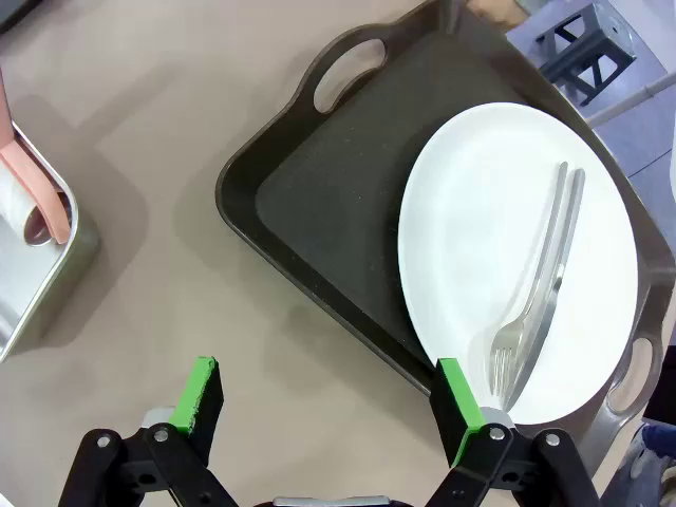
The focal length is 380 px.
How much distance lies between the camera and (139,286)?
0.729 ft

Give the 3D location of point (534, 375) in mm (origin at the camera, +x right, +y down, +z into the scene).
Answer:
(151, 89, 261)

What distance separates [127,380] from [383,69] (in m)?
0.294

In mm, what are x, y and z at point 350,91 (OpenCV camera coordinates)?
(8, -127, 269)

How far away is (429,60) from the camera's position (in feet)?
0.947

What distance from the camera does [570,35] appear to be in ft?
4.288

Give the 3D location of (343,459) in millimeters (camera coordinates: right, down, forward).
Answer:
(3, 135, 235)

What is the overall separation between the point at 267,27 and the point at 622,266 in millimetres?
375

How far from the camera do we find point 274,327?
0.778 feet

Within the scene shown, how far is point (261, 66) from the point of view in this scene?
0.258 m

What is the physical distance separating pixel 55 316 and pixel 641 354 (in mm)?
524

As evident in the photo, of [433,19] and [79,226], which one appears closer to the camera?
[79,226]

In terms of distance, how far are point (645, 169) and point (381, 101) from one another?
179.5cm

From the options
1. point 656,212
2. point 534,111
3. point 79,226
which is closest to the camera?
point 79,226

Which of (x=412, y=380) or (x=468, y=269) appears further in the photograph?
(x=468, y=269)

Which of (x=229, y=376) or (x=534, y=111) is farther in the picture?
(x=534, y=111)

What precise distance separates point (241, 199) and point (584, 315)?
288 mm

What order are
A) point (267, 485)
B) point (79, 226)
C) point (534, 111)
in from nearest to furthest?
point (79, 226) → point (267, 485) → point (534, 111)

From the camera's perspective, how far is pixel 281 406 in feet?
0.760

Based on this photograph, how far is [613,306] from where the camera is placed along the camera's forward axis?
28.4cm

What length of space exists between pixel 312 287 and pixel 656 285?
37.6cm

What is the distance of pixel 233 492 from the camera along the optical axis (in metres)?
0.216

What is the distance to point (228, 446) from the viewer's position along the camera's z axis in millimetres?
221
